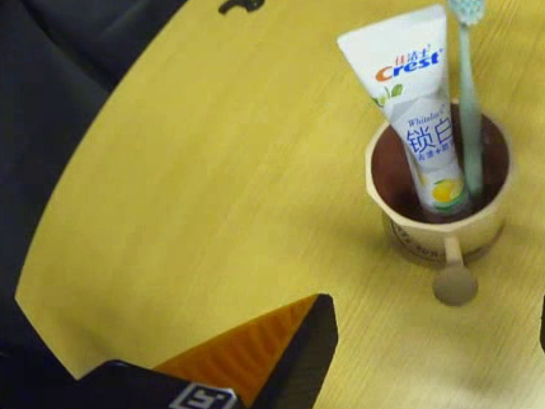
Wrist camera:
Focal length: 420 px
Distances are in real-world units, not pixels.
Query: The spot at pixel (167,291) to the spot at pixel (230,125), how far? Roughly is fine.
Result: I get 8 in.
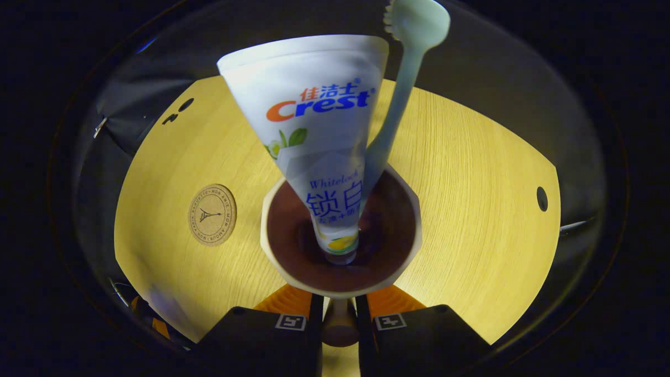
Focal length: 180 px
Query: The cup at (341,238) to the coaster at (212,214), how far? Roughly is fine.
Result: I get 8 in.
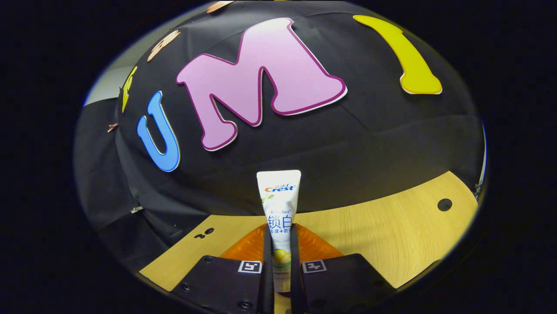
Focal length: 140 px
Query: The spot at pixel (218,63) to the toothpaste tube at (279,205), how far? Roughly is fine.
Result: I get 13 in.
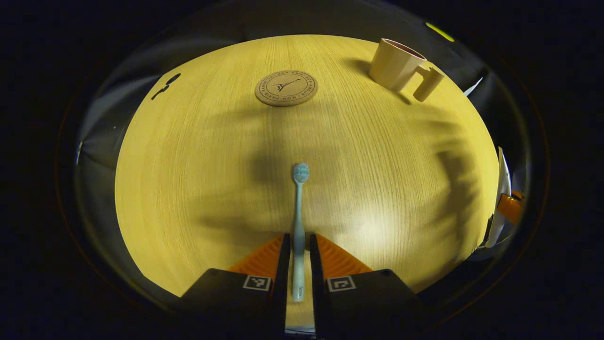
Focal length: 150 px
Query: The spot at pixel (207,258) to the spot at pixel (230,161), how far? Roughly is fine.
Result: I get 5 in.
